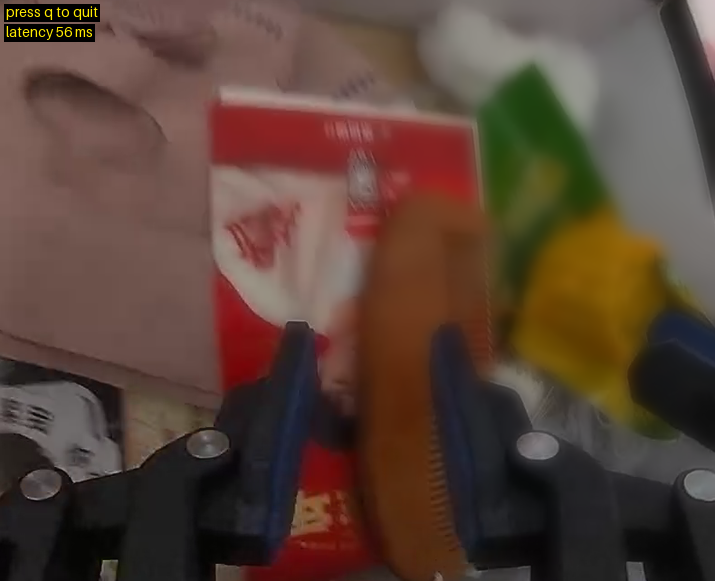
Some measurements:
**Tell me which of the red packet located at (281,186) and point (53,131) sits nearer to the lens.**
Point (53,131).

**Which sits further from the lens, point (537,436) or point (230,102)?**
Point (230,102).

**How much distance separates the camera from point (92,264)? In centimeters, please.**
11.9cm.

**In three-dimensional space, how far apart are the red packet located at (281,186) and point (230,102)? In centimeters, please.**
2.6cm.

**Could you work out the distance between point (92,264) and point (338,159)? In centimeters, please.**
7.2cm.

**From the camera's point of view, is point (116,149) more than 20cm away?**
No.

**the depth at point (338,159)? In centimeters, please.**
15.1cm.

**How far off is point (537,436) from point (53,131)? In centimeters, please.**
11.9cm.

